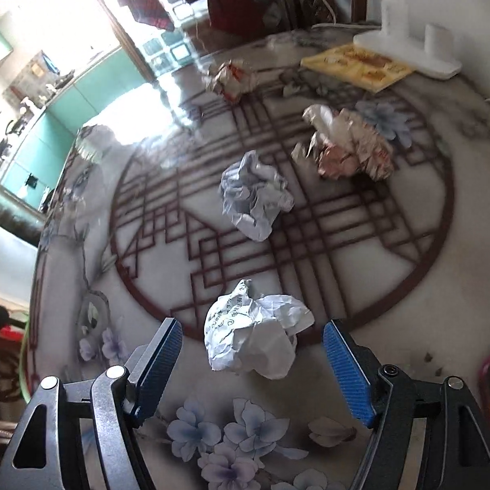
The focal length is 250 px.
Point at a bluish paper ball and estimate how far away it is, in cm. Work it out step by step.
Position in the image: (253, 193)
Edges: (230, 222), (275, 168)
Span in pixels = sqrt((275 - 230)^2 + (222 - 168)^2) = 70 px
Physical span ≈ 5.2 cm
Distance from the camera = focal length * physical span / span in pixels = 250 * 5.2 / 70 = 18.6 cm
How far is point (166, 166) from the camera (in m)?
0.299
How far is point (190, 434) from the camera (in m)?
0.166
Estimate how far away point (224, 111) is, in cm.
31.5
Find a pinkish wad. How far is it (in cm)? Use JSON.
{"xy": [348, 145], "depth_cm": 17.7}
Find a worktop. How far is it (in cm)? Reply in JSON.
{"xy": [437, 304], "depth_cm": 15.2}
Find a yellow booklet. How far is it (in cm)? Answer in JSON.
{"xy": [360, 66], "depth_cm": 27.9}
